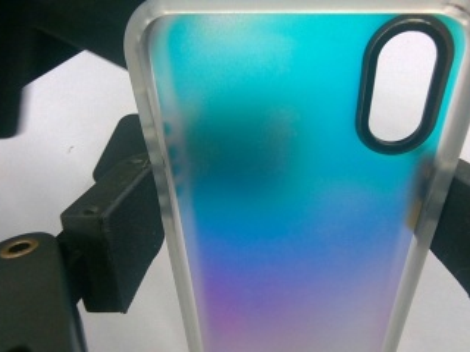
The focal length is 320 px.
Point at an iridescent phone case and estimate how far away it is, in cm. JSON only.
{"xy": [301, 201], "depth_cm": 7.7}
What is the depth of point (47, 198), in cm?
26.7
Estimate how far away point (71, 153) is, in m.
0.294
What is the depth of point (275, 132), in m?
0.072
